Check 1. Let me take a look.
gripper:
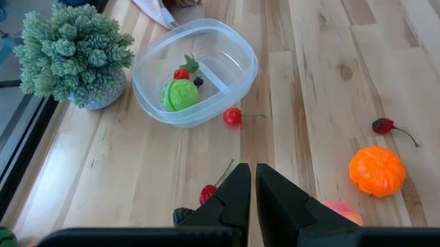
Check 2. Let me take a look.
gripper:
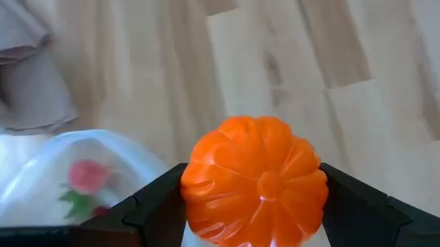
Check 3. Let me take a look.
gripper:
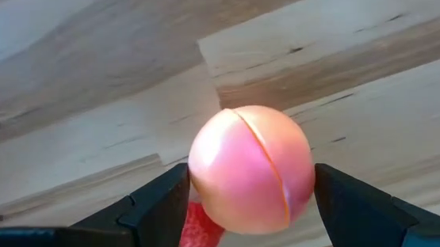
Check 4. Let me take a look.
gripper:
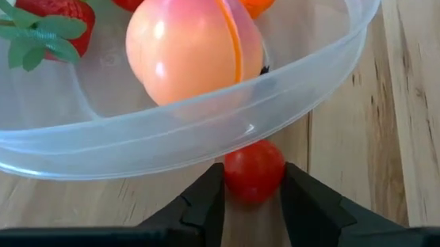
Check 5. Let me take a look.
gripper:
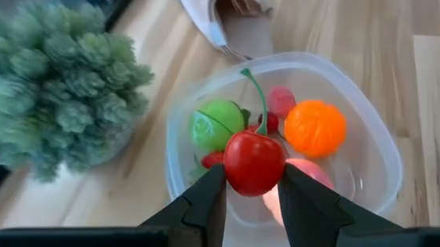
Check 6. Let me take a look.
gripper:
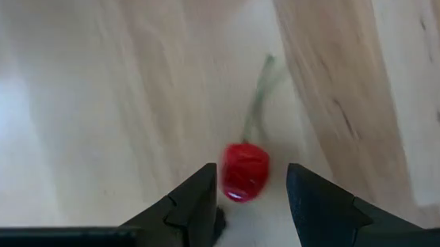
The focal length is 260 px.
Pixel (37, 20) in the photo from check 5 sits 0.177 metres from the camera.
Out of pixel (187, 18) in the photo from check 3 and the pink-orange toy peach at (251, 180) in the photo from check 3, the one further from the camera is pixel (187, 18) in the photo from check 3.
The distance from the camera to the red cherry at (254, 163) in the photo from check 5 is 0.091 metres.
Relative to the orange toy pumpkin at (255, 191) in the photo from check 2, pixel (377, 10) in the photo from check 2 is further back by 0.147 metres.
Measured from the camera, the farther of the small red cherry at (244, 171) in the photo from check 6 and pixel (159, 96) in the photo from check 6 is pixel (159, 96) in the photo from check 6.
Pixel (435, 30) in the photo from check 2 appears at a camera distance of 0.213 metres.
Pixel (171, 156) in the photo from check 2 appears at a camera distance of 0.244 metres.
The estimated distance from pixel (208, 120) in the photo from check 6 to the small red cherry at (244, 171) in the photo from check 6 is 0.036 metres.
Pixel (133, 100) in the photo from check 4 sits 0.129 metres from the camera.
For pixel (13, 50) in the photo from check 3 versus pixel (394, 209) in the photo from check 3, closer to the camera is pixel (394, 209) in the photo from check 3.
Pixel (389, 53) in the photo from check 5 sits 0.278 metres from the camera.
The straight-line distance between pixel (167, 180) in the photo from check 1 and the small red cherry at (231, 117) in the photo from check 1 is 0.117 metres.
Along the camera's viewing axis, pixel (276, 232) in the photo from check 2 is 0.079 metres out.
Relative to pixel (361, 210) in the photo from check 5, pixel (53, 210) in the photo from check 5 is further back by 0.195 metres.
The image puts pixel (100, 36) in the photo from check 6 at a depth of 0.144 metres.
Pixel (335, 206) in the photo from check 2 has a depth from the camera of 0.085 metres.
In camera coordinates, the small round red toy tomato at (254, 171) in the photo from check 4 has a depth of 0.093 metres.
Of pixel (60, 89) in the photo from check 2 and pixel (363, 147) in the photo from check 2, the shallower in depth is pixel (363, 147) in the photo from check 2.
